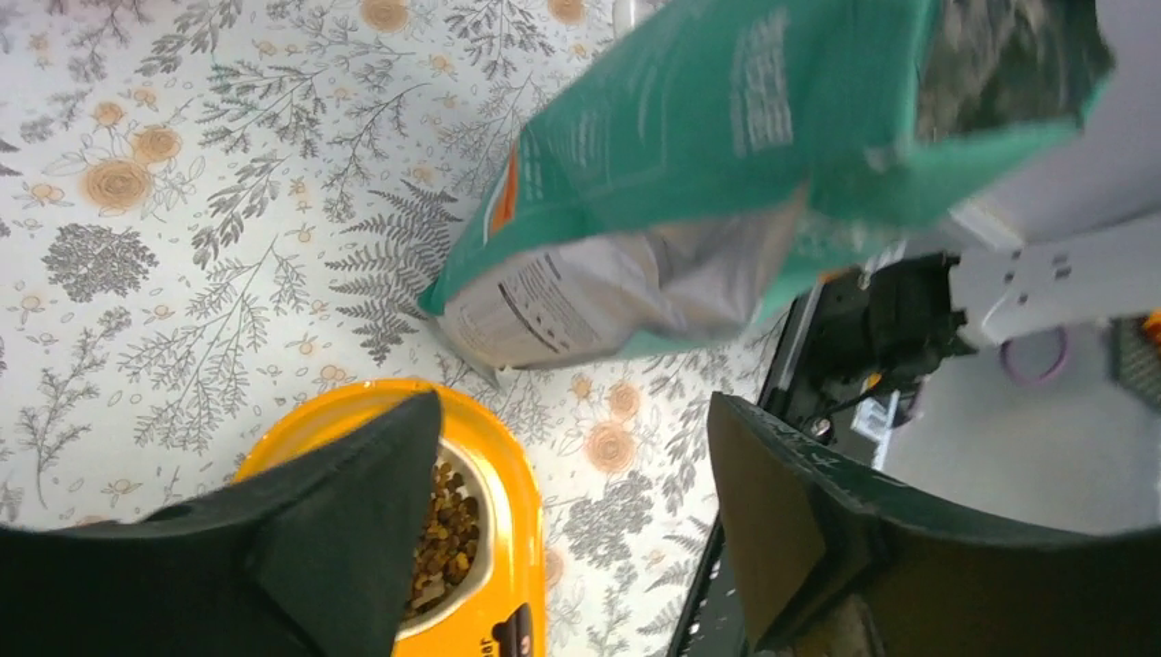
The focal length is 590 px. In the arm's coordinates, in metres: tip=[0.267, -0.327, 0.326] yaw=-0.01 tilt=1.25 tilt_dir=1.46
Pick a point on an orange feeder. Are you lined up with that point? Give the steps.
Orange feeder: at (485, 622)
Spot straight below the gripper: (459, 501)
Gap right in the picture: about 0.021 m
Gap up in the picture: about -0.074 m
Picture right, in the arm's axes = (cos(yaw), sin(yaw)) = (cos(-0.01), sin(-0.01)) = (1.000, -0.010)
Picture up, in the arm's axes = (-sin(yaw), cos(yaw)) = (0.010, 1.000)
Move = gap right * picture right + gap up * picture up = 0.021 * (1.000, -0.010) + (-0.074) * (0.010, 1.000) = (0.020, -0.074) m
New position = tip + move = (0.267, -0.327) + (0.020, -0.074) = (0.287, -0.401) m
Distance to move = sqrt(0.020^2 + (-0.074)^2) = 0.077 m
Lined up (within 0.02 m)? 0.077 >= 0.02, so no
